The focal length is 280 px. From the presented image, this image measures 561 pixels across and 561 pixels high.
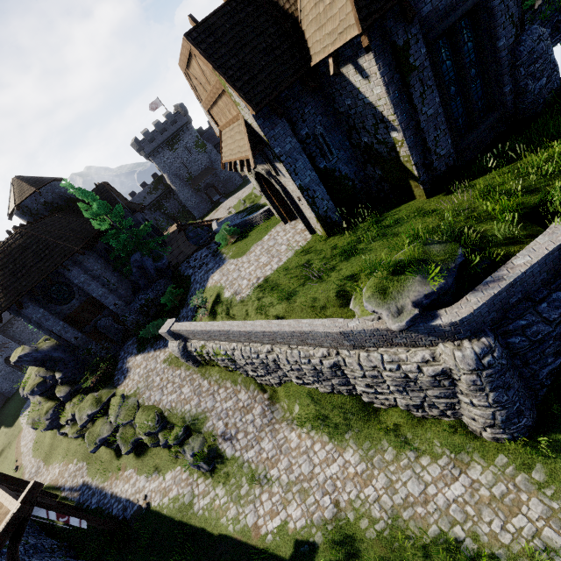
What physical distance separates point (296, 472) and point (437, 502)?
16.2 ft

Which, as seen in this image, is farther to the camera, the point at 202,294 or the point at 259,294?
the point at 202,294

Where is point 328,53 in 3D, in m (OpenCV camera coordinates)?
(1.46, -6.96, 8.59)

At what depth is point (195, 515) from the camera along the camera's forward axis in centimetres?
1212

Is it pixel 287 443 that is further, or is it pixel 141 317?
pixel 141 317

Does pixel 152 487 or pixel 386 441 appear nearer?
pixel 386 441

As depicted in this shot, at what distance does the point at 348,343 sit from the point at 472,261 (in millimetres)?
4181

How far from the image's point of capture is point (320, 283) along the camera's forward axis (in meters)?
11.0

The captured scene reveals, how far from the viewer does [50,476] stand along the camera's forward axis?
2072cm

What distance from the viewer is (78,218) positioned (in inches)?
1080

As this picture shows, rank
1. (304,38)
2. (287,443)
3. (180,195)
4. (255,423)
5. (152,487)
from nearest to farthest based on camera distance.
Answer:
(304,38) < (287,443) < (255,423) < (152,487) < (180,195)

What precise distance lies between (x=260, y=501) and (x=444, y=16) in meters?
17.8

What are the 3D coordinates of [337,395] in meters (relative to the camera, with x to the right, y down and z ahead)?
(2.24, 4.57, 11.11)

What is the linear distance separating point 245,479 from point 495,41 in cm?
1870

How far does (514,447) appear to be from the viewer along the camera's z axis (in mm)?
7953

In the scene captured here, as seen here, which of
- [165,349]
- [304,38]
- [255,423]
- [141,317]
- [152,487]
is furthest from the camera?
[141,317]

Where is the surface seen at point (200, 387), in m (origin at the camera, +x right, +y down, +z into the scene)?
(-4.59, 6.10, 16.06)

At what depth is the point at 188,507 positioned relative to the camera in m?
12.5

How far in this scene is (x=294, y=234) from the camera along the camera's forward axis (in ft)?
50.2

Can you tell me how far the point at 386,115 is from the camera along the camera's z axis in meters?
9.30

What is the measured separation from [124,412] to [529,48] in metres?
25.3

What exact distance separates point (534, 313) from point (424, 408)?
438cm

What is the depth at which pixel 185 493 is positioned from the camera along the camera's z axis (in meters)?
13.1
